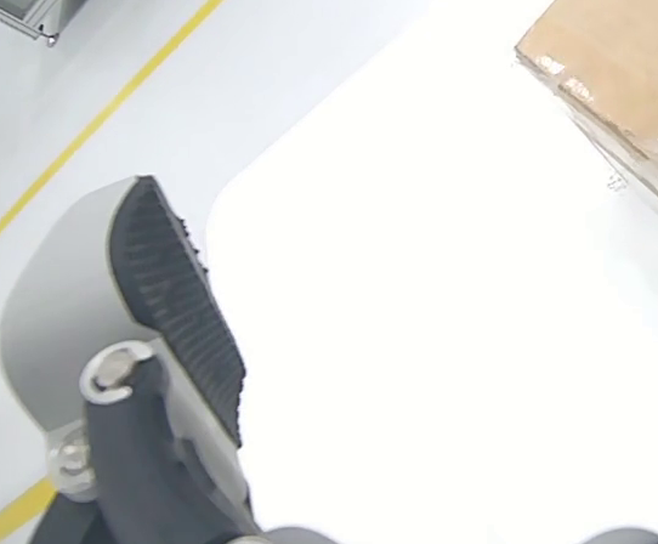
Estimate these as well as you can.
how far away is the spot at pixel (75, 46) from the camera in this shot
A: 6 feet
B: 11 feet
B

What's the range from the camera to the spot at pixel (20, 139)?
A: 17 feet
B: 11 feet
B

From the camera, how far is the spot at pixel (618, 441) (feet)? No need to be exact.
1 foot

How far from the camera would you say the spot at pixel (6, 50) is?
A: 14 feet
B: 7 feet
A

What's the distance from my viewpoint to the spot at pixel (293, 52)?
A: 6 feet
B: 18 feet
C: 11 feet
A

